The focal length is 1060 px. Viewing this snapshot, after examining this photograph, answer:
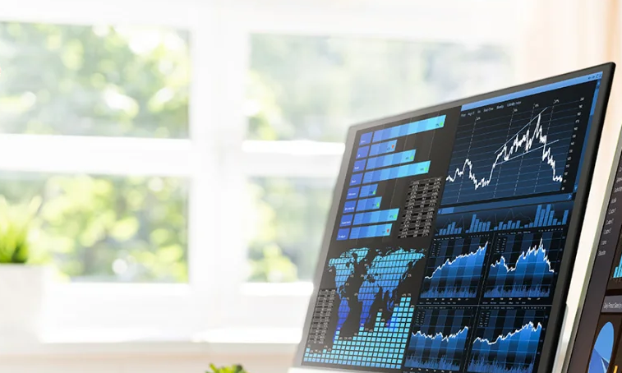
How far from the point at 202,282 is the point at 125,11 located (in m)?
0.86

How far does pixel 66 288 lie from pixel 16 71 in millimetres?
663

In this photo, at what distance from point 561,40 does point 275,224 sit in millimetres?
1037

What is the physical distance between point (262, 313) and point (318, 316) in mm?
1615

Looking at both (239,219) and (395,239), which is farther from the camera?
(239,219)

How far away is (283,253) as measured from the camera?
3323 millimetres

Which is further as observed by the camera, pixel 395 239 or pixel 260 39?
pixel 260 39

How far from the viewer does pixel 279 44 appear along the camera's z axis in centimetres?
336

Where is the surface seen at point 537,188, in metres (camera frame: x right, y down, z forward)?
(0.28, 0.00, 1.33)

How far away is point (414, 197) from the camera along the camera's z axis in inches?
60.7

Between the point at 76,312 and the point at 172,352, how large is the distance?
450mm

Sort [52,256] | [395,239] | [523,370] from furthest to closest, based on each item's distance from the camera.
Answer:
[52,256]
[395,239]
[523,370]

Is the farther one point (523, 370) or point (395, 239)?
point (395, 239)

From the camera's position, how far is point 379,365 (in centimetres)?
149

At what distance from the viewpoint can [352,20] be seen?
3390mm

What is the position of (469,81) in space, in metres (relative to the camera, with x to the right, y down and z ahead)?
(0.52, -0.34, 3.52)

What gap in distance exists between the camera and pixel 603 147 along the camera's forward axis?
3208 millimetres

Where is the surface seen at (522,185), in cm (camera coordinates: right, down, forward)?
(27, 0, 136)

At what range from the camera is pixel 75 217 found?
3.18 metres

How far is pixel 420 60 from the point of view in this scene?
137 inches

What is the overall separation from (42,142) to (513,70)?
152cm

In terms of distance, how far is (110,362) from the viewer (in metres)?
2.82

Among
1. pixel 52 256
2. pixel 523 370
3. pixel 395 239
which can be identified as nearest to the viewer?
pixel 523 370
